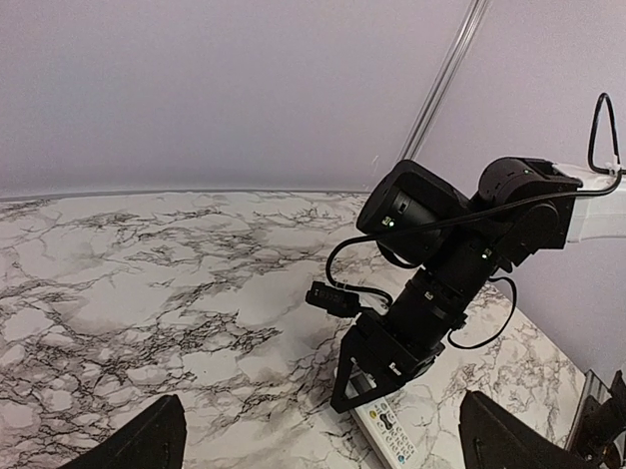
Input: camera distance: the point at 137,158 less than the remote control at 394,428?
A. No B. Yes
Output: A
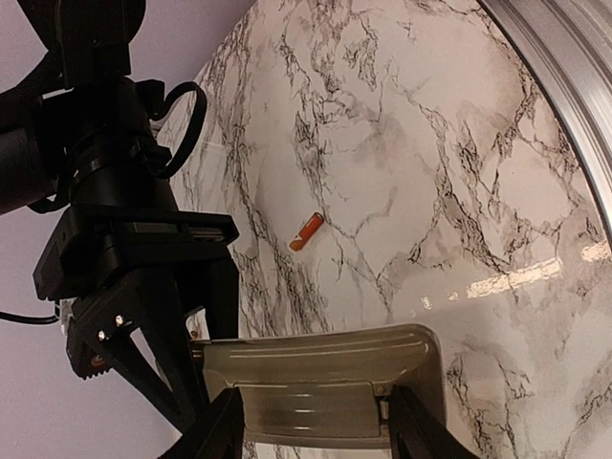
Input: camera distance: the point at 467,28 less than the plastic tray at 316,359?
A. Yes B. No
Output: B
